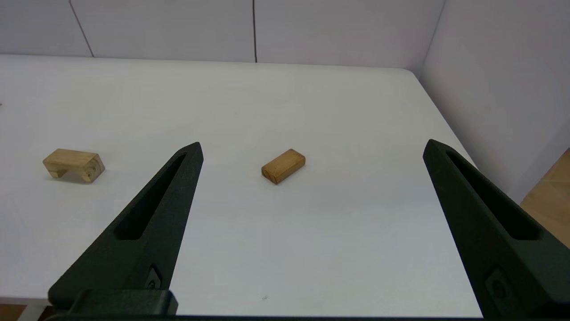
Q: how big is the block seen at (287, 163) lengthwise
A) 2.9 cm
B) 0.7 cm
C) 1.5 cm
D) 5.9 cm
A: D
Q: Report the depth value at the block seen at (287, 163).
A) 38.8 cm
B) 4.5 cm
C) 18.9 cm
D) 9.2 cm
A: A
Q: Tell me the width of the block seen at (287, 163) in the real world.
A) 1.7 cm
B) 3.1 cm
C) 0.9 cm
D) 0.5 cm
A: B
